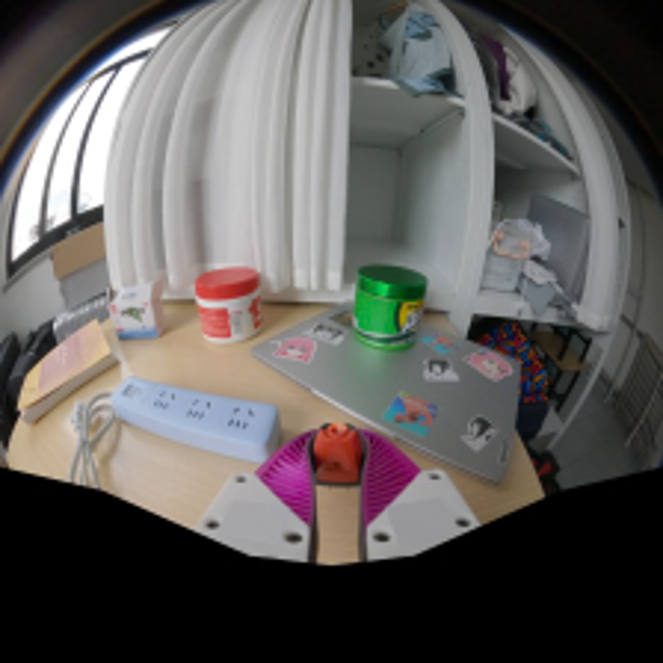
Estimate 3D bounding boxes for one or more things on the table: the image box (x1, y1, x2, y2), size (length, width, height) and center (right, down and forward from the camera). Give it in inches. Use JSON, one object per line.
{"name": "white power strip", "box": [112, 379, 281, 462], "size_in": [7.4, 1.8, 1.3], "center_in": [-5.3, 3.3, 7.9]}

